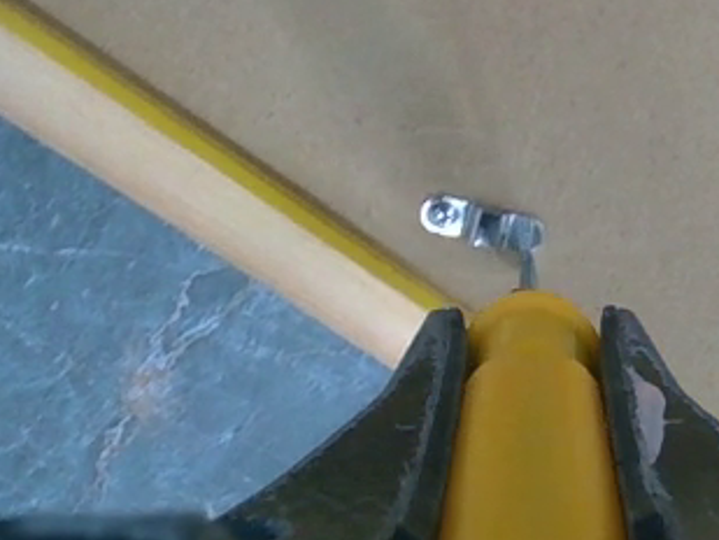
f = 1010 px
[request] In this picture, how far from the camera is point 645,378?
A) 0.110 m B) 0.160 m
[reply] A
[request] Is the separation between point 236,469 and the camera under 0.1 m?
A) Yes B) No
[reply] B
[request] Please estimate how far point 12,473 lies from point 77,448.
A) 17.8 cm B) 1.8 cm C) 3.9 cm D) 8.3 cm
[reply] B
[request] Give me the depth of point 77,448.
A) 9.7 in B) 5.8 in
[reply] A
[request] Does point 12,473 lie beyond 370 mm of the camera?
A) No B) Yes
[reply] A
